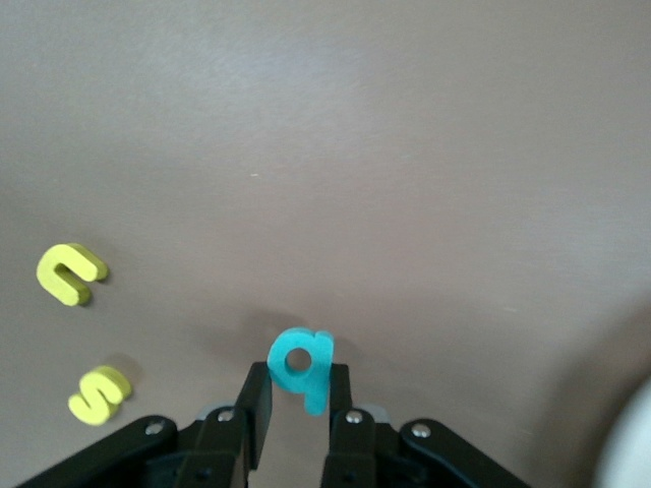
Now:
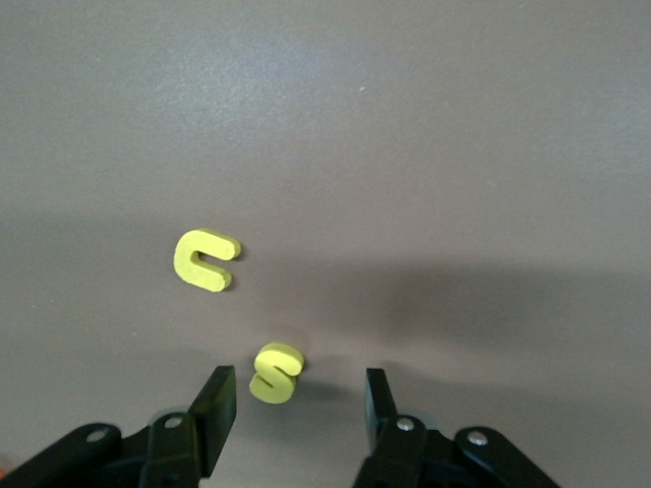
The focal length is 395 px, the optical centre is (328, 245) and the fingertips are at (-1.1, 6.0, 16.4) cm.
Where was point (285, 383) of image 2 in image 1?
[102, 407]
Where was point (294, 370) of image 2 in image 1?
[114, 398]
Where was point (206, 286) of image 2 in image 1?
[61, 297]
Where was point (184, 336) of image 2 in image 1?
[27, 335]
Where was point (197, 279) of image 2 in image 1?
[55, 288]
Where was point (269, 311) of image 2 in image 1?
[112, 336]
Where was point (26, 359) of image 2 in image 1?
out of view
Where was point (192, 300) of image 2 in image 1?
[43, 306]
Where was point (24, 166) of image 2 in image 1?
out of view
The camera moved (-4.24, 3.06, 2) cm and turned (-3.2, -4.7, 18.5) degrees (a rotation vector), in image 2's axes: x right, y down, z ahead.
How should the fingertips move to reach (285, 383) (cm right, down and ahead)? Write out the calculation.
In image 1: (102, 407)
Lens distortion: small
Without the rotation = (102, 407) rotated by (3.2, 4.7, -18.5) degrees = (202, 431)
Shift in x = 202 - 285 = -83 px
Pixels from centre = 202 - 328 = -126 px
Depth = (focal length × move right - pixels from centre × move ahead) / shift = (395 × (-4.24) - (-126) × 2) / (-83) = (-1674.8 - (-252)) / (-83) = -1422.8 / (-83) = 17.1 cm
Right of the camera = (x - centre x) × depth / focal length = (285 - 328) × 17.1 / 395 = -1.9 cm
Down from the camera = (y - centre y) × depth / focal length = (383 - 245) × 17.1 / 395 = 6.0 cm
From the fingertips = (right, down, depth) - fingertips = (-1.9, 6.0, 17.1) - (-1.1, 6.0, 16.4) = (-0.8, 0.0, 0.7) cm
Between the fingers? maybe
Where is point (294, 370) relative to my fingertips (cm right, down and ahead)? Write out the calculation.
In image 1: (114, 398)
Lens distortion: small
Without the rotation = (114, 398) rotated by (3.2, 4.7, -18.5) degrees = (210, 420)
Shift in x = 210 - 294 = -84 px
Pixels from centre = 210 - 328 = -118 px
Depth = (focal length × move right - pixels from centre × move ahead) / shift = (395 × (-4.24) - (-118) × 2) / (-84) = (-1674.8 - (-236)) / (-84) = -1438.8 / (-84) = 17.1 cm
Right of the camera = (x - centre x) × depth / focal length = (294 - 328) × 17.1 / 395 = -1.5 cm
Down from the camera = (y - centre y) × depth / focal length = (370 - 245) × 17.1 / 395 = 5.4 cm
From the fingertips = (right, down, depth) - fingertips = (-1.5, 5.4, 17.1) - (-1.1, 6.0, 16.4) = (-0.4, -0.6, 0.7) cm
Between the fingers? maybe
